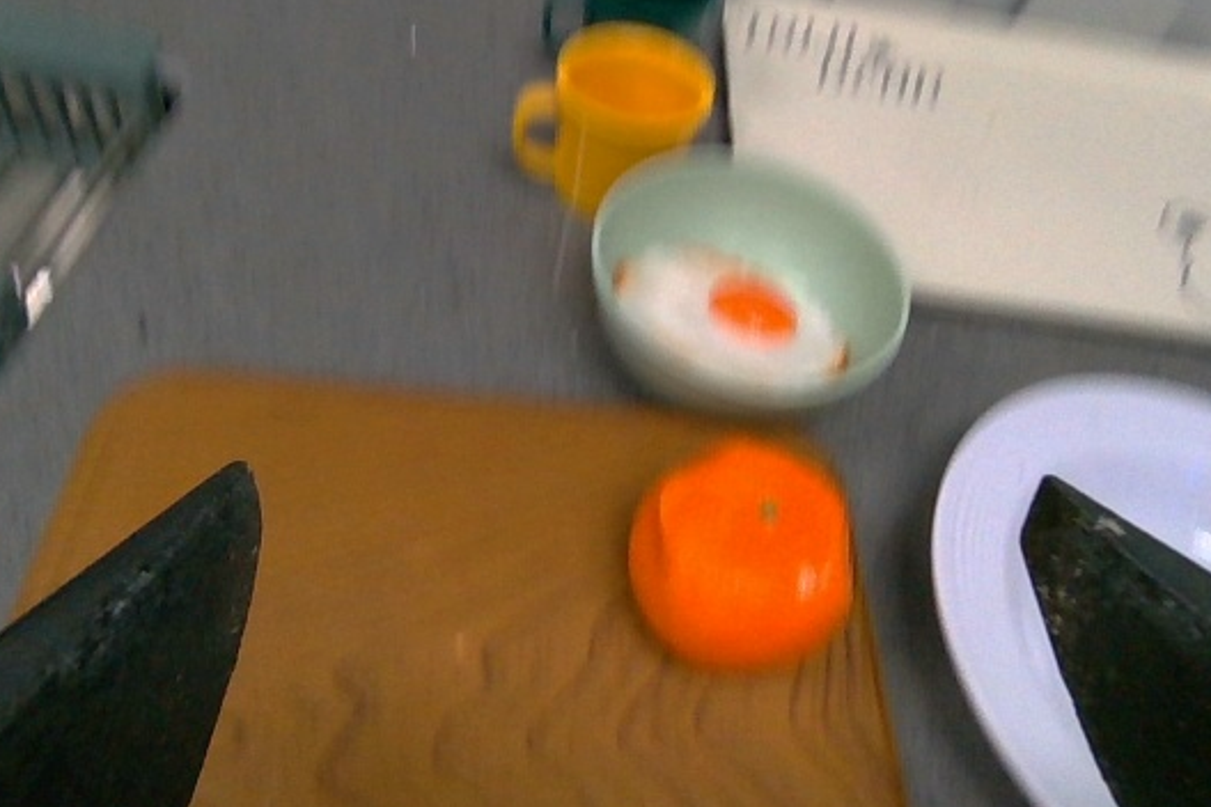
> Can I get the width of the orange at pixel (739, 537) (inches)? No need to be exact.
3
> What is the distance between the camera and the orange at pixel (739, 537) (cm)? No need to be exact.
28
